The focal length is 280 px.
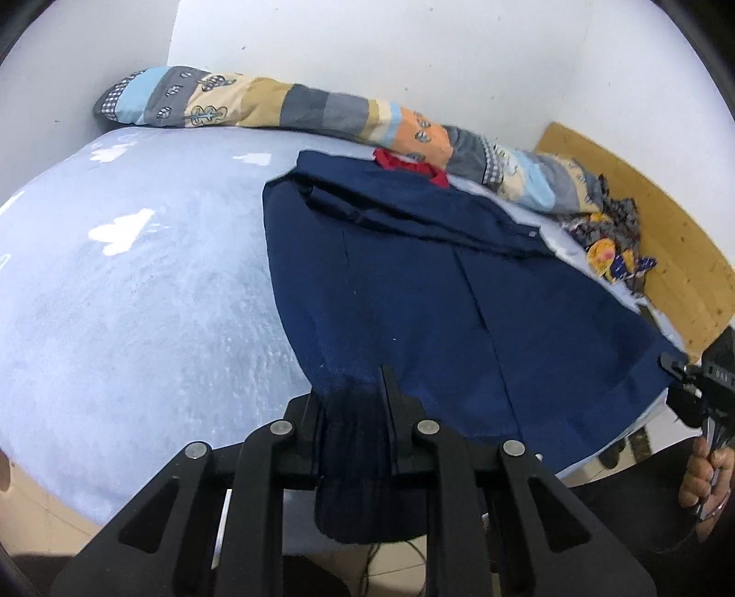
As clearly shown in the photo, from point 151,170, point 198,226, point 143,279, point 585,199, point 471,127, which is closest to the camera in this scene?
point 143,279

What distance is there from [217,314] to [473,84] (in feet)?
4.531

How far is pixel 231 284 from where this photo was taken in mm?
242

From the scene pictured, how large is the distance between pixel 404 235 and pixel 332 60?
1.029 m

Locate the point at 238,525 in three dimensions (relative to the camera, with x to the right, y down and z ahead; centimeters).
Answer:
(-2.6, 5.0, 4.5)

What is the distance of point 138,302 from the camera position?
199 mm

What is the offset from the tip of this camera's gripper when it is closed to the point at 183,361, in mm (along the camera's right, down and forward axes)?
(-127, 11, 51)

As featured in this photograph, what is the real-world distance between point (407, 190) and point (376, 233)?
0.133 meters

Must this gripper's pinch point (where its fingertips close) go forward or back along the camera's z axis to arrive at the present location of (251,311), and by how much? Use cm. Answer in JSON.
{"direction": "forward", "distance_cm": 9.9}

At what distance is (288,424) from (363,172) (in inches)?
16.66

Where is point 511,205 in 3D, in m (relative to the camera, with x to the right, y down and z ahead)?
(0.472, -0.284, 0.711)

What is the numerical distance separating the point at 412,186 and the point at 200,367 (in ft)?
1.310

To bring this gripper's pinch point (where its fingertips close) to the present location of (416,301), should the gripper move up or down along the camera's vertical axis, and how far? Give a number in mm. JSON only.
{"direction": "up", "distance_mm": 34}

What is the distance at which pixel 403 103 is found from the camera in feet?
3.274

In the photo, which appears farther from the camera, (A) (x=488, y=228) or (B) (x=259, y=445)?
(A) (x=488, y=228)

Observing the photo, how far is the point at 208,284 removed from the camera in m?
0.237

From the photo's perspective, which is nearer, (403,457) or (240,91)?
(403,457)

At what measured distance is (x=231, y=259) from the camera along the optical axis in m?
0.265

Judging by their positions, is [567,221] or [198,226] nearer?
[198,226]

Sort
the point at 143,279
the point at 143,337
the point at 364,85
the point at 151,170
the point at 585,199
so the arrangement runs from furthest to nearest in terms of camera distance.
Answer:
the point at 364,85 > the point at 585,199 > the point at 151,170 > the point at 143,279 > the point at 143,337

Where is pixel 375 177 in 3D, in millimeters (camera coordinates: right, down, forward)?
(37, -198, 426)

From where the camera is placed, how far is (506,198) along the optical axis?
0.729 m

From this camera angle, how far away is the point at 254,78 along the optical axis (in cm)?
55.5

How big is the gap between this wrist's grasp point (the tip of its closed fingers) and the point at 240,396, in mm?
97

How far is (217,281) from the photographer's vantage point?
0.241 metres

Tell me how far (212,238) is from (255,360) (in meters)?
0.160

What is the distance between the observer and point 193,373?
178 millimetres
